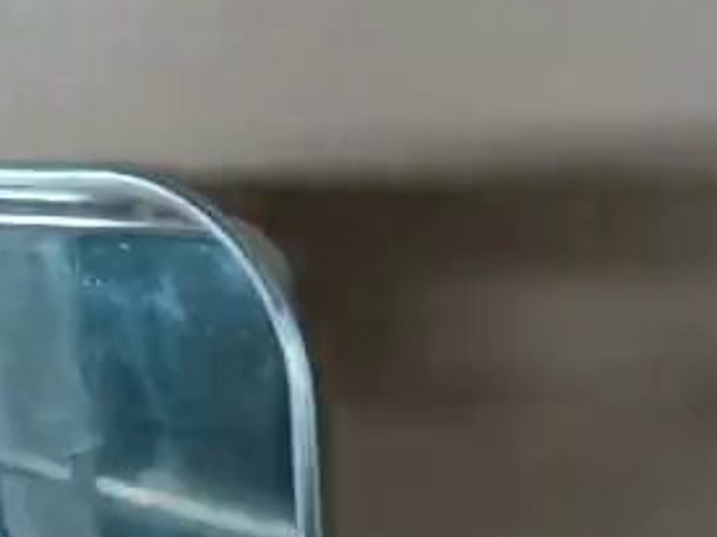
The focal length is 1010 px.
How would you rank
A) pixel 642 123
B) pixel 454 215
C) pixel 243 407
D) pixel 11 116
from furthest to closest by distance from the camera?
pixel 11 116 > pixel 454 215 > pixel 642 123 > pixel 243 407

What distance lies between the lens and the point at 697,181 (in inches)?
8.29

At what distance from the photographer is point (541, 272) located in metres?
0.23

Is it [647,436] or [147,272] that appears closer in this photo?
[147,272]

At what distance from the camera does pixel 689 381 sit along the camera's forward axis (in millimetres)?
219

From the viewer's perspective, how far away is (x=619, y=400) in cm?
22.6

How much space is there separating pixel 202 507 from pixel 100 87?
139 mm

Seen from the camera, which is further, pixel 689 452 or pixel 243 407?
pixel 689 452

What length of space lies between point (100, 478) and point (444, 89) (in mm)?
113

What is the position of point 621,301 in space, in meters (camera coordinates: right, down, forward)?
(0.058, 0.007, 0.222)

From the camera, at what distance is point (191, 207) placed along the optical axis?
0.15 m

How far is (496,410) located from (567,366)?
21mm

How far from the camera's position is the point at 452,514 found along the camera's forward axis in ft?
0.82

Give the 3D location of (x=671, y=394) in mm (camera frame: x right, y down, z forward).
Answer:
(70, 28, 221)

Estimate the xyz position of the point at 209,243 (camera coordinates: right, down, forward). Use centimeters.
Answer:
(-2.3, -0.4, 15.8)

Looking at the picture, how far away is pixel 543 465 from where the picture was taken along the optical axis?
23.7 centimetres

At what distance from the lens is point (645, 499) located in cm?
22.8

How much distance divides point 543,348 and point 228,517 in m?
0.09

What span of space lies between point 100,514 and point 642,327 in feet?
0.40

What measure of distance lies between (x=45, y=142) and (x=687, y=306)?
0.17 meters

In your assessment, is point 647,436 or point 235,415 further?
point 647,436

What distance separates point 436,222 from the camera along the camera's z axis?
237 mm

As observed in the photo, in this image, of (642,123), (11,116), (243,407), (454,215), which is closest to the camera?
(243,407)
